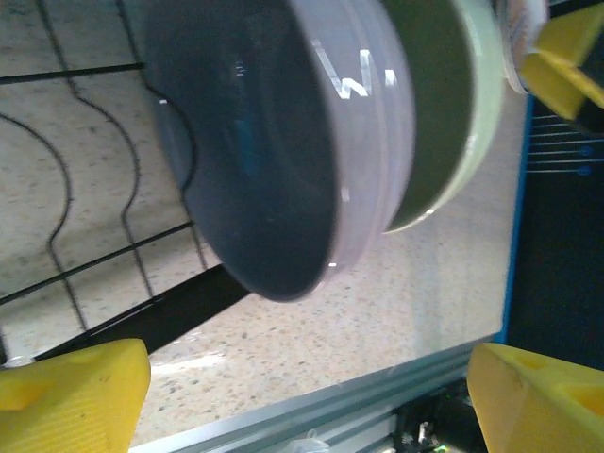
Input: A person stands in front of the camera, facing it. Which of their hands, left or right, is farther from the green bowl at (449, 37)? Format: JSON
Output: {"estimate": "right"}
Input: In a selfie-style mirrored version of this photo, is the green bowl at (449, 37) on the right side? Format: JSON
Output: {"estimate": "no"}
